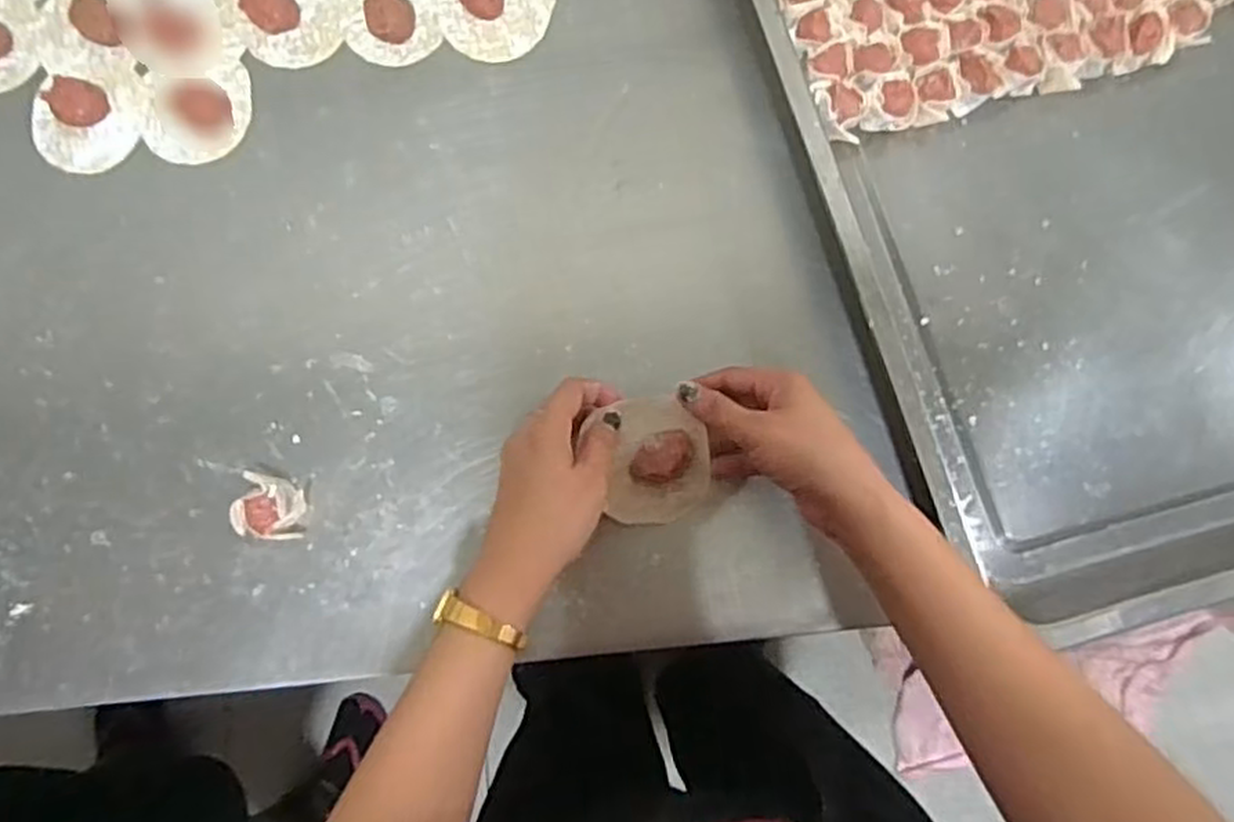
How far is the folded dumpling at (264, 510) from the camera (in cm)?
50.9
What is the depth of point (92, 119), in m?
0.567
